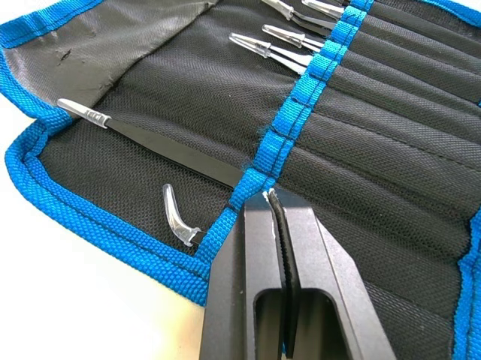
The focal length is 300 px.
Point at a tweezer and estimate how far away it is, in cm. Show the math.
Location: (211, 168)
Edges: (58, 99), (239, 180)
Size in pixels = √((239 - 58)² + (180 - 99)²) = 198 px
True size ≈ 7.4 cm
Depth = focal length · true size / size in pixels = 300 · 7.4 / 198 = 11.2 cm
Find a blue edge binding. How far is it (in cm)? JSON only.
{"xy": [181, 271], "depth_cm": 9.0}
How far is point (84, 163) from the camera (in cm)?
11.2
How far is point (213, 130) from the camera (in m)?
0.122
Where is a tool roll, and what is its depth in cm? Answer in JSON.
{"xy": [371, 135], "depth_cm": 11.9}
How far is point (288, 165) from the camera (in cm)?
11.0
